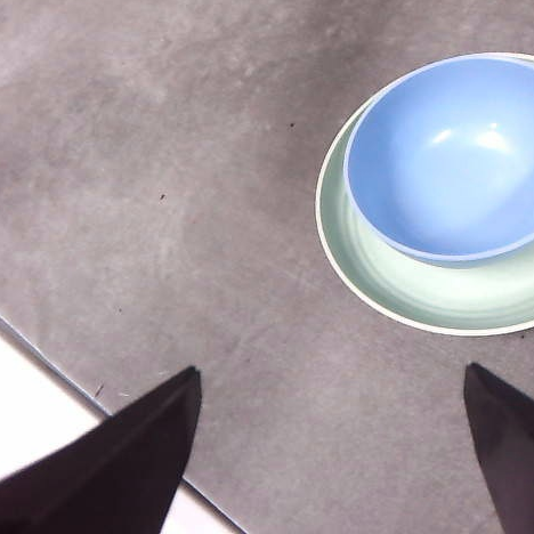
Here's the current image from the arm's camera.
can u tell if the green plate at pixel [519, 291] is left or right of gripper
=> Right.
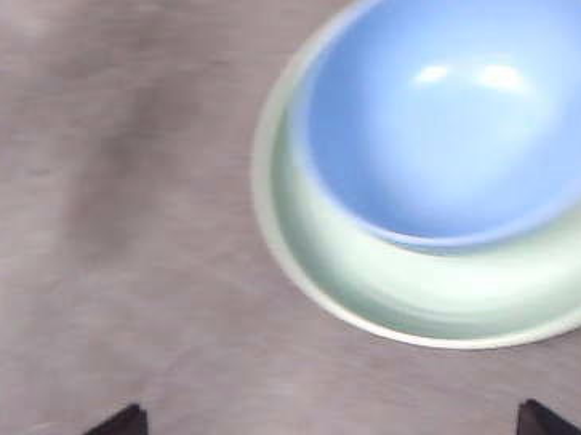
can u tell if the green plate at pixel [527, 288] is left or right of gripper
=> Right.
